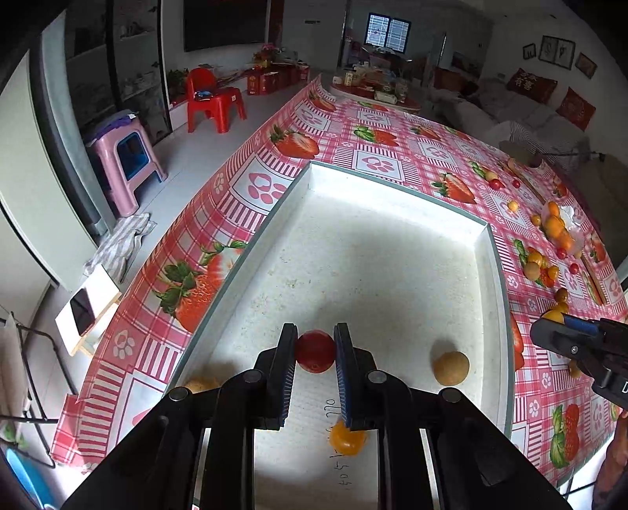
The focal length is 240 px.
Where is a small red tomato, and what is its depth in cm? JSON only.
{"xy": [314, 347], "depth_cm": 11.0}
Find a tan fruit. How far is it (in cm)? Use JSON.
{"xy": [450, 369], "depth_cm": 13.0}
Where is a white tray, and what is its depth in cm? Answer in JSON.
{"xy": [376, 255], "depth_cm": 20.8}
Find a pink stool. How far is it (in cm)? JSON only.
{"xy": [125, 153], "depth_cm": 82.8}
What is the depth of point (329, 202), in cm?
24.6
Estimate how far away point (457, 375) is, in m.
0.13
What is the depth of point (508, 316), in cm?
14.8
